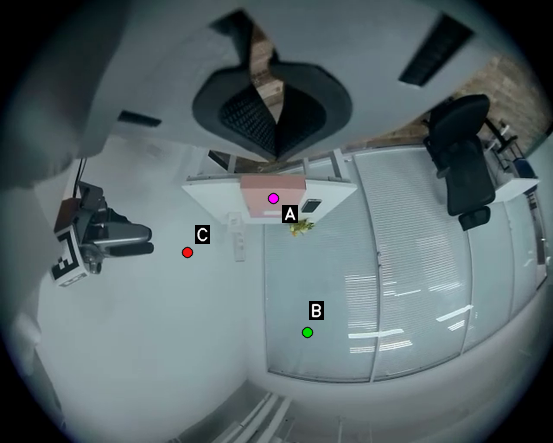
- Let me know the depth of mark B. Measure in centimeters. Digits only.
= 101.9
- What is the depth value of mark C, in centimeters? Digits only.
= 85.0
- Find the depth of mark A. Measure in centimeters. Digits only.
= 52.6
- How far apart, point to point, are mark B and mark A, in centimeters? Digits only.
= 128.4
